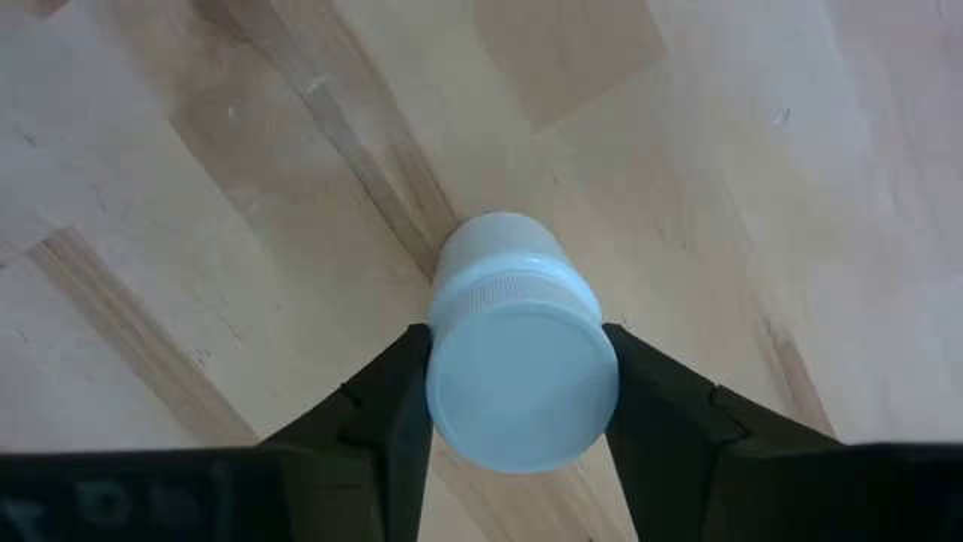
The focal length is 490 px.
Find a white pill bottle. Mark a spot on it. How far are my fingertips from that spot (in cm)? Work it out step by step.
Where the fingertips would meet: at (526, 349), depth ≈ 10.9 cm
White pill bottle: at (522, 369), depth ≈ 9.0 cm
Ahead = object depth - fingertip depth = 9.0 - 10.9 = -1.9 cm
Right of the fingertips ≈ -0.2 cm
Down from the fingertips ≈ 0.0 cm
Distance = √(ahead² + right² + down²) = √((-1.9)² + (-0.2)² + 0.0²) = 1.9 cm
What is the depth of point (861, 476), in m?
0.04
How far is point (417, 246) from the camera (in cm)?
15.3
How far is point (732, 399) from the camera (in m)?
0.07
